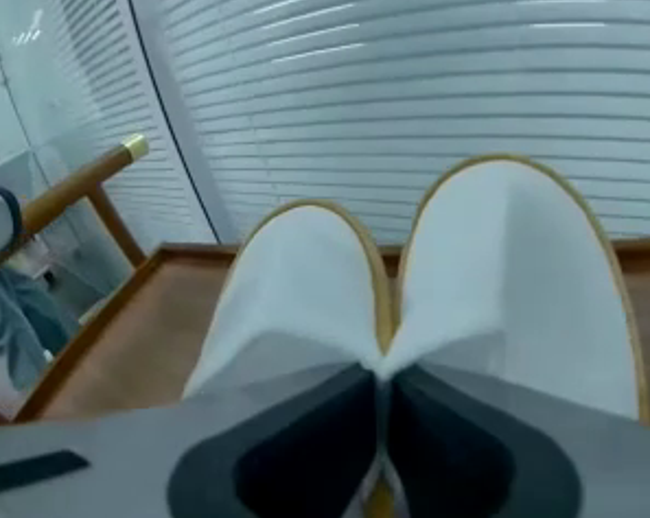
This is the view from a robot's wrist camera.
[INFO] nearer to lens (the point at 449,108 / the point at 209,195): The point at 449,108
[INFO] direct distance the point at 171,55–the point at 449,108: 44.2cm
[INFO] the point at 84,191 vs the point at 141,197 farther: The point at 141,197
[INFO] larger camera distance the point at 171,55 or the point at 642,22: The point at 171,55
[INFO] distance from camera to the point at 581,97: 23.1cm
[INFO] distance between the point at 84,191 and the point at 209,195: 30.4cm
